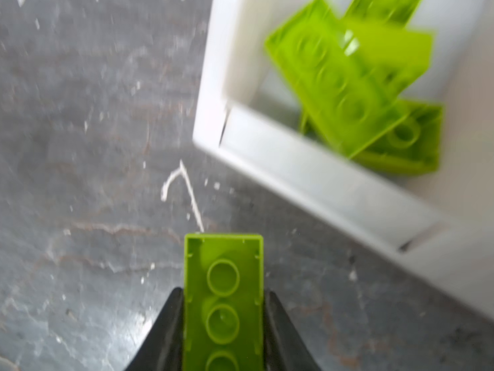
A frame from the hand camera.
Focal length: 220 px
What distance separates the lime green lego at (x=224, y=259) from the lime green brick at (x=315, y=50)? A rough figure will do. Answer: 10 cm
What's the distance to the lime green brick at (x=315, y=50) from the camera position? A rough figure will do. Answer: 11 cm
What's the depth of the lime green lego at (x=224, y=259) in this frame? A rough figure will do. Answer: 9 cm
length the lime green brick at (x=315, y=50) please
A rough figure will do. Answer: 7 cm
